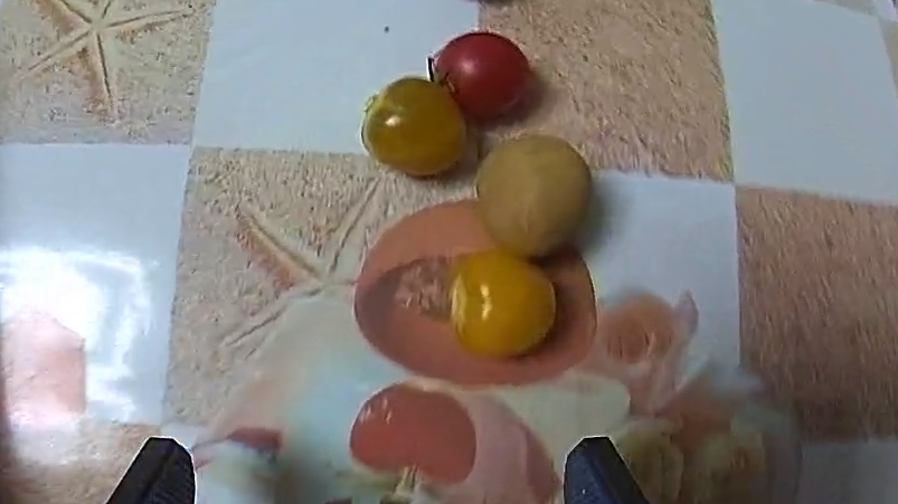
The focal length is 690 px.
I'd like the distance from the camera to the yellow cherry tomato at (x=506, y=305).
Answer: Estimated at 132 mm.
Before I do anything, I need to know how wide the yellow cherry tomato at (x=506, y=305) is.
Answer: Just about 21 mm.
